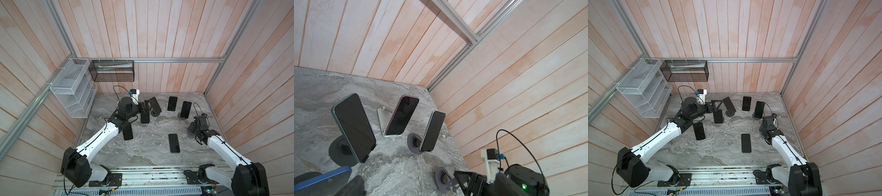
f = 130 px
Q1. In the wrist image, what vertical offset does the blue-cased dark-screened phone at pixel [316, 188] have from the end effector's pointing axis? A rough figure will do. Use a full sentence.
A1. To bring the jaws onto the blue-cased dark-screened phone at pixel [316, 188] vertically in the wrist view, the gripper should travel 8 centimeters down.

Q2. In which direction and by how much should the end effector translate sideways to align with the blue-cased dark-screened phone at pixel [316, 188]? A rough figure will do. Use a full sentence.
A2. Seen from the wrist camera, the blue-cased dark-screened phone at pixel [316, 188] is offset from the fingertips by 14 centimeters to the left.

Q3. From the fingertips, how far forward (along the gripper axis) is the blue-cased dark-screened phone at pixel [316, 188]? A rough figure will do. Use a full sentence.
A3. Along the gripper's pointing direction, the blue-cased dark-screened phone at pixel [316, 188] lies ahead of the fingertips by 5 centimeters.

